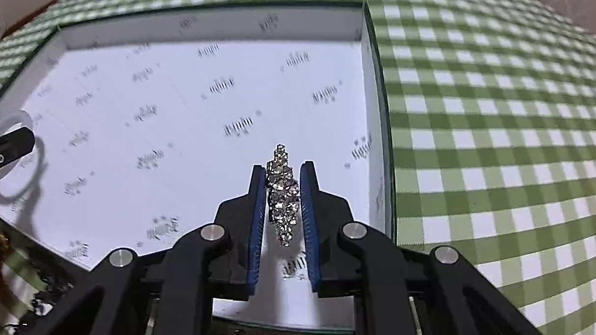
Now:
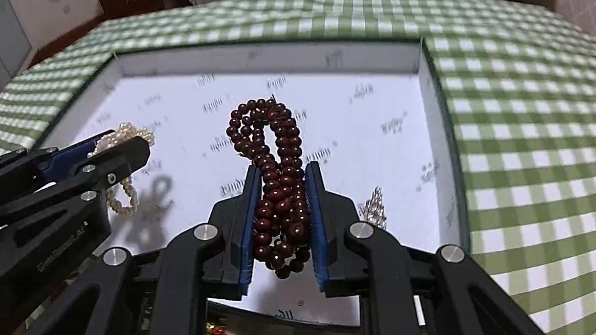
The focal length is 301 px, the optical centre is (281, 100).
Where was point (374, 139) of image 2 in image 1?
[303, 108]
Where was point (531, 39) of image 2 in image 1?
[496, 13]
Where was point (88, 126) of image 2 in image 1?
[30, 100]
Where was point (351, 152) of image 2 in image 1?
[276, 123]
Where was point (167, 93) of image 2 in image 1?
[104, 64]
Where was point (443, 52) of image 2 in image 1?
[393, 20]
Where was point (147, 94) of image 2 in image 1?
[86, 65]
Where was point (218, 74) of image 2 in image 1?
[153, 43]
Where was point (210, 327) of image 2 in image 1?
hidden
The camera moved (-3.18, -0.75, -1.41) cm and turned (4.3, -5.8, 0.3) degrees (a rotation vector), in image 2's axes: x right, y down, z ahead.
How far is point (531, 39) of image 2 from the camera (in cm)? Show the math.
In image 1: (496, 13)
Lens distortion: too large to triangulate
Estimated depth ≈ 25.6 cm
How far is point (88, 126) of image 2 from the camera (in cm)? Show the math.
In image 1: (30, 100)
Lens distortion: too large to triangulate
Estimated depth ≈ 26.7 cm
